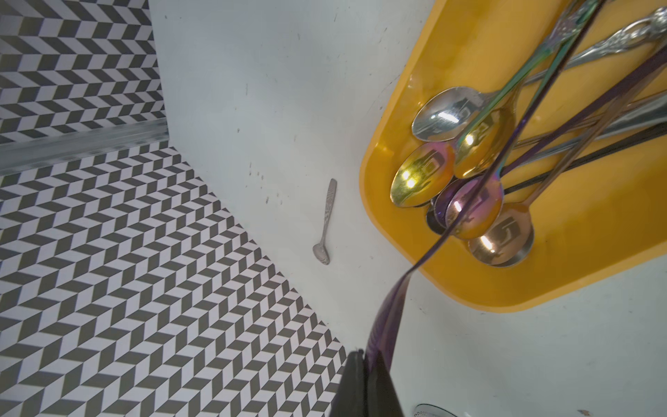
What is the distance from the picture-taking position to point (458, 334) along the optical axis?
32.7 cm

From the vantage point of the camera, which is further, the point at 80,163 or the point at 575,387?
the point at 80,163

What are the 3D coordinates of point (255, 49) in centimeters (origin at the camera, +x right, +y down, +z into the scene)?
(-12.8, -21.0, 30.1)

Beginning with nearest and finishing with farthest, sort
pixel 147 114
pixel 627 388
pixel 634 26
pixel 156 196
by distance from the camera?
pixel 634 26 → pixel 627 388 → pixel 156 196 → pixel 147 114

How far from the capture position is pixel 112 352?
0.371 metres

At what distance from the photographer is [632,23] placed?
129mm

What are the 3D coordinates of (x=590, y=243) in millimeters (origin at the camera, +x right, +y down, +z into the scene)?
(160, 12, 159)

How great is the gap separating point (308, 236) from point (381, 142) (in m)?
0.270

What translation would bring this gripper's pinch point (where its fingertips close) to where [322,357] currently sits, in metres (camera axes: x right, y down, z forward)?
(-0.070, 0.223, 0.418)

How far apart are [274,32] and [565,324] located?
1.406 ft

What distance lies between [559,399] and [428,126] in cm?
34.0

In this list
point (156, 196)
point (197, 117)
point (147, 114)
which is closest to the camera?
point (197, 117)

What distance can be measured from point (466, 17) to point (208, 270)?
55.0cm

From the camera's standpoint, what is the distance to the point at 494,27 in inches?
6.32

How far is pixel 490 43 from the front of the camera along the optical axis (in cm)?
16.6

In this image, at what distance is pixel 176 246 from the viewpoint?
1.580ft

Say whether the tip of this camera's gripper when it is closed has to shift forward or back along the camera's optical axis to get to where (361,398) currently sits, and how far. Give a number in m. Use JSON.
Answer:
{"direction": "back", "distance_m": 0.028}

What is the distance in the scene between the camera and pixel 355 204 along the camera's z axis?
1.066ft

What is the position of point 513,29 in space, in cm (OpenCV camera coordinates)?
(10.6, -12.2, 15.6)

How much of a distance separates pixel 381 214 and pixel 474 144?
0.297 feet

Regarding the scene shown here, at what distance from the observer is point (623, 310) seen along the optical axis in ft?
0.649

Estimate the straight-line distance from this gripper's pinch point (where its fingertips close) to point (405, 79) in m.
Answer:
0.154

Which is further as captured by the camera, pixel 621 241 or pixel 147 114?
pixel 147 114

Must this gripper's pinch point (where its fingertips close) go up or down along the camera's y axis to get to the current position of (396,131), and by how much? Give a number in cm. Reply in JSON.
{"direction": "up", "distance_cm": 12.3}

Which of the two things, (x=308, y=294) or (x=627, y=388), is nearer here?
(x=627, y=388)

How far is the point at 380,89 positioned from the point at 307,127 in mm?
119

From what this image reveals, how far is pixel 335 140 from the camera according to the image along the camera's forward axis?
0.293 metres
